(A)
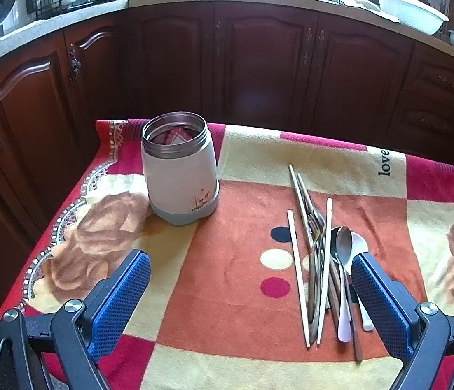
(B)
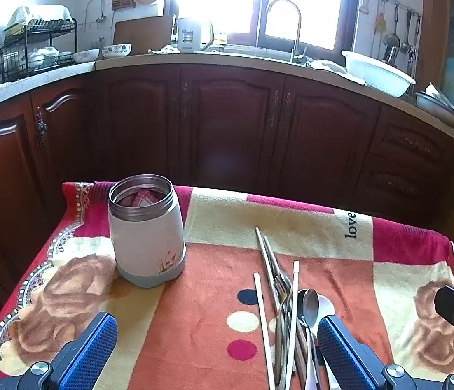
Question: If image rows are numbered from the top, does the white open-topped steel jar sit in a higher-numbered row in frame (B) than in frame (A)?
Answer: yes

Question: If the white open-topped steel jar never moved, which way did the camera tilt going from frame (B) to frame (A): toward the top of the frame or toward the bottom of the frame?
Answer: toward the bottom of the frame

